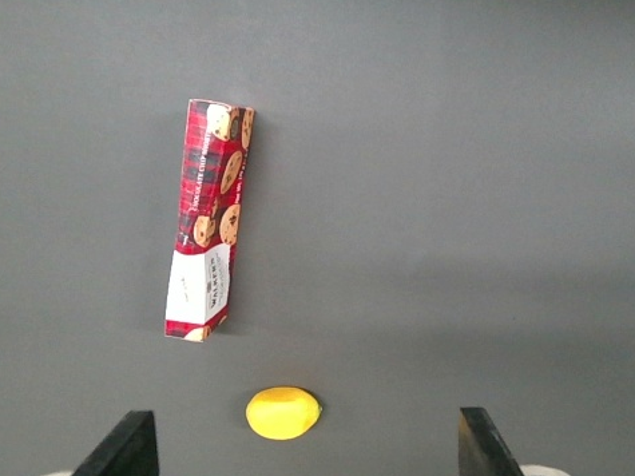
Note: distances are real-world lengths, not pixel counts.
Prompt: What's the spatial distance between the point at (606, 209) and the point at (603, 177)? Tell me briefly.
Response: Somewhere around 0.036 metres.

Prompt: How far from the point at (201, 405) is the point at (348, 38)? Tell me briefly.
Response: 0.440 metres

Prompt: Can you see whether the point at (201, 405) or the point at (234, 18) is farther from the camera? Tell me briefly.
Response: I'd go with the point at (201, 405).

Prompt: Camera-to-point at (603, 177) range? Tell me briefly.
Response: 0.544 metres or so.

Prompt: How far away does the point at (15, 290) sit from the point where this was shot? Tell me briefly.
Response: Its depth is about 0.587 metres.

Prompt: I'd like the distance from the camera to the point at (114, 278). Tell me briefly.
Response: Somewhere near 0.580 metres.

